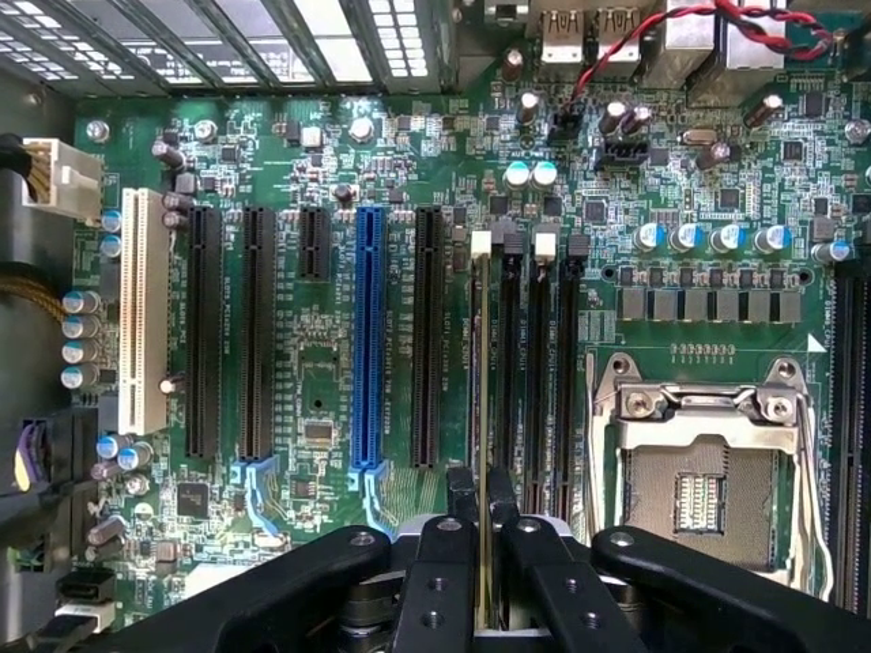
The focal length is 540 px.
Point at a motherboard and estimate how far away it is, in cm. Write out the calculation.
Pixel: (340, 299)
Endpoints: (66, 350), (837, 320)
Size in the image = √((837 − 66)² + (350 − 320)²) = 772 px
True size ≈ 27.1 cm
Depth = focal length × true size ÷ size in the image = 540 × 27.1 ÷ 772 = 19.0 cm
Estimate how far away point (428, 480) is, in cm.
19.2
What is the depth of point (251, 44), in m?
0.163
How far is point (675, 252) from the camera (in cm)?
18.5
